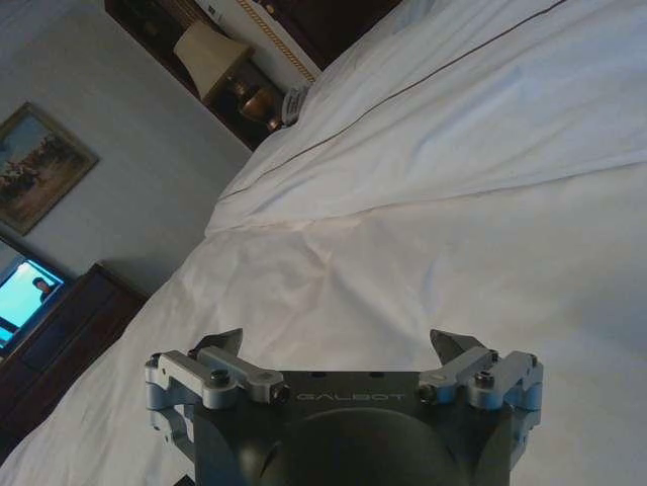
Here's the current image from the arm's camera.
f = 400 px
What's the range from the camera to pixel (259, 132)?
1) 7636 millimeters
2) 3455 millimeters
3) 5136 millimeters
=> 2) 3455 millimeters
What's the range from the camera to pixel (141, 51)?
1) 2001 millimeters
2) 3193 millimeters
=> 2) 3193 millimeters
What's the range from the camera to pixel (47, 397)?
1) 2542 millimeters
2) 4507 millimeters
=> 1) 2542 millimeters
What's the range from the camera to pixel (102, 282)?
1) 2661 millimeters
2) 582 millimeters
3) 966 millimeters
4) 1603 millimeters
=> 1) 2661 millimeters
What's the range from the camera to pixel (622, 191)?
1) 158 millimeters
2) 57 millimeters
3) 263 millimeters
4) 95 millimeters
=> 3) 263 millimeters
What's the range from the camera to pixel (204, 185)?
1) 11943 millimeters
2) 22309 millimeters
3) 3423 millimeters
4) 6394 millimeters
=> 3) 3423 millimeters
